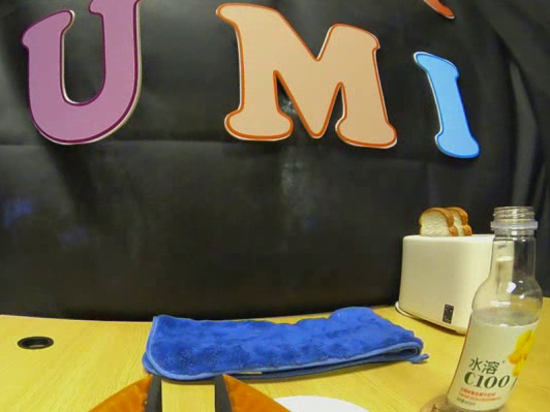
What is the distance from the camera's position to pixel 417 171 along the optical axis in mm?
638

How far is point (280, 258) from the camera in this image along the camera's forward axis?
56.1cm

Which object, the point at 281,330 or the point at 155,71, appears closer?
the point at 281,330

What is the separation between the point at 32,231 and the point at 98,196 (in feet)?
0.463

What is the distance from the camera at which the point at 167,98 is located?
508 millimetres

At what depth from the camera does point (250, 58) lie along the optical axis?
53.3 centimetres

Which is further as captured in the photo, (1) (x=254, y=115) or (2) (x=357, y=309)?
(1) (x=254, y=115)

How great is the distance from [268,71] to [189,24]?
18.4 cm

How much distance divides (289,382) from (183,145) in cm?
42.2

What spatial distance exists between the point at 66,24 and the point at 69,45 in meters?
0.056

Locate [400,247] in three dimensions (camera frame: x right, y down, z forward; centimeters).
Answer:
(25.5, 8.5, 62.5)

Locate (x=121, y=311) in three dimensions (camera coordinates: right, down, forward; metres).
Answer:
(-0.256, 0.205, 0.491)

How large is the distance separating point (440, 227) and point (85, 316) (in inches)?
25.22

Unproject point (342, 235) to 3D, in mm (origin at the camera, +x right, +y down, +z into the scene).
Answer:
(124, 59, 591)

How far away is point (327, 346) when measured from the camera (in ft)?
1.101

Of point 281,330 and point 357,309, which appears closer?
point 281,330

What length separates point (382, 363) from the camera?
13.81 inches

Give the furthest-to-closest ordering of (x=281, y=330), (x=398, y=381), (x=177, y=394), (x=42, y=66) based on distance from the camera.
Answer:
(x=42, y=66) → (x=281, y=330) → (x=398, y=381) → (x=177, y=394)

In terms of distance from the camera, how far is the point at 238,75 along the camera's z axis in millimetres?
538

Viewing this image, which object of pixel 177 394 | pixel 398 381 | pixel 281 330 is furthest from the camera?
pixel 281 330

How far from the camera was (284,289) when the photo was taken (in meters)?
0.565

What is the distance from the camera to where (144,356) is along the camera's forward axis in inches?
12.79

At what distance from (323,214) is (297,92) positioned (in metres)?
0.246
